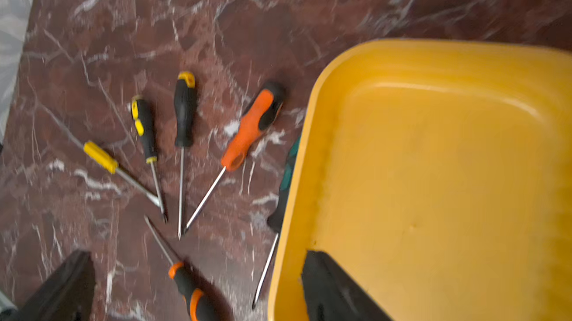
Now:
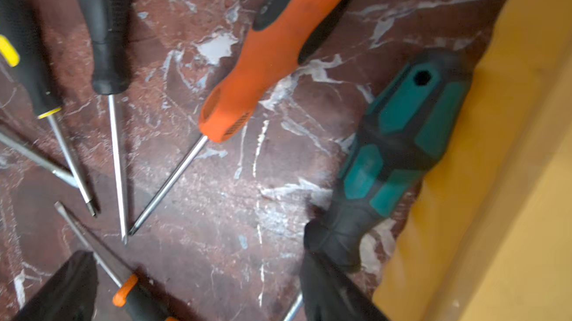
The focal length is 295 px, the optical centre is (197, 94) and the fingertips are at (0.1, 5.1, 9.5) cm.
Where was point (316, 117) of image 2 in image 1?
[276, 160]
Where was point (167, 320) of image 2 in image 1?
[195, 290]
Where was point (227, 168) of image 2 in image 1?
[235, 189]
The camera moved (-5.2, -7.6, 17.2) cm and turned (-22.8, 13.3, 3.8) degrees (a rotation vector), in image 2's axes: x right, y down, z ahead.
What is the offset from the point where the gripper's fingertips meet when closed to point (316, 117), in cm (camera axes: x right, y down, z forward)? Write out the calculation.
In image 1: (276, 160)
Lens distortion: small
Corrected for the turn = (276, 160) rotated by (22.8, -13.3, -3.8) degrees = (205, 37)
Parallax in x = 205 - 316 = -111 px
Pixels from centre = 205 - 197 = 8 px
Depth = (focal length * move right - pixels from centre * move ahead) / parallax = (295 * (-5.2) - 8 * 17.2) / (-111) = (-1534 - 137.6) / (-111) = -1671.6 / (-111) = 15.1 cm
Right of the camera = (x - centre x) * depth / focal length = (316 - 197) * 15.1 / 295 = 6.1 cm
Down from the camera = (y - centre y) * depth / focal length = (117 - 94) * 15.1 / 295 = 1.2 cm
Offset = (right, down, depth) - fingertips = (6.1, 1.2, 15.1) - (0.1, 5.1, 9.5) = (6.0, -3.9, 5.6) cm
Between the fingers? no
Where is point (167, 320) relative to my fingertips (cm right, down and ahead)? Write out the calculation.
In image 1: (195, 290)
Lens distortion: small
Corrected for the turn = (195, 290) rotated by (22.8, -13.3, -3.8) degrees = (138, 154)
Parallax in y = 154 - 320 = -166 px
Pixels from centre = 154 - 94 = 60 px
Depth = (focal length * move down - pixels from centre * move ahead) / parallax = (295 * (-7.6) - 60 * 17.2) / (-166) = (-2242 - 1032) / (-166) = -3274 / (-166) = 19.7 cm
Right of the camera: about -2.0 cm
Down from the camera: about 14.1 cm
Offset = (right, down, depth) - fingertips = (-2.0, 14.1, 19.7) - (0.1, 5.1, 9.5) = (-2.1, 9.0, 10.2) cm
Between the fingers? no
